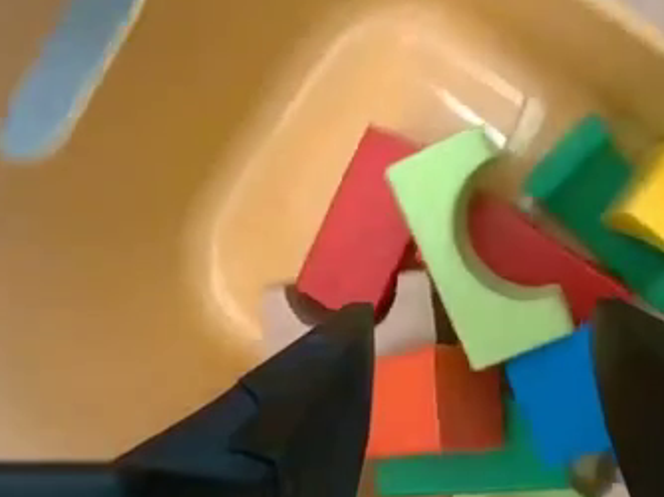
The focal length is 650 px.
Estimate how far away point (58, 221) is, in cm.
18.8
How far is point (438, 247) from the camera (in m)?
0.171
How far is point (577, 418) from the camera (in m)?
0.166
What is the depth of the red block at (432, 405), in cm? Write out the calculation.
Actual size ≈ 2.8 cm
Endpoints: (429, 348), (436, 452)
Size in pixels = √((436 - 429)² + (452 - 348)²) = 104 px
Depth = focal length · actual size / size in pixels = 650 · 2.8 / 104 = 17.5 cm
